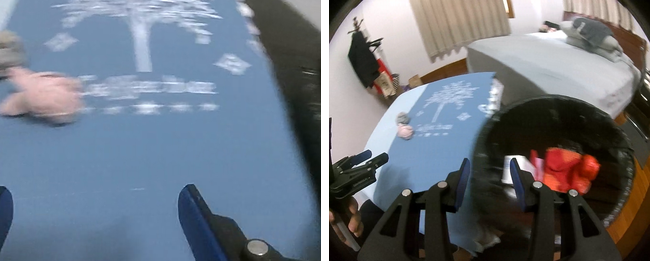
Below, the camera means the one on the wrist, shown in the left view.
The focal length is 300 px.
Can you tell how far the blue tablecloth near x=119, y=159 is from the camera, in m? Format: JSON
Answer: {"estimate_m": 0.234}
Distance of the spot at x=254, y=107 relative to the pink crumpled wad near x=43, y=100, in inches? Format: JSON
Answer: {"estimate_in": 7.7}
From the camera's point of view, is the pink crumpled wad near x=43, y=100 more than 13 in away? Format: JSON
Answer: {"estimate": false}
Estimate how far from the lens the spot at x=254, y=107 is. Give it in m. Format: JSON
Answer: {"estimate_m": 0.277}
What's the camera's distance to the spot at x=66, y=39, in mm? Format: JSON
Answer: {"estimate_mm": 308}
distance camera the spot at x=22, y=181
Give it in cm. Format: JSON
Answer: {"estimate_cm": 21.3}
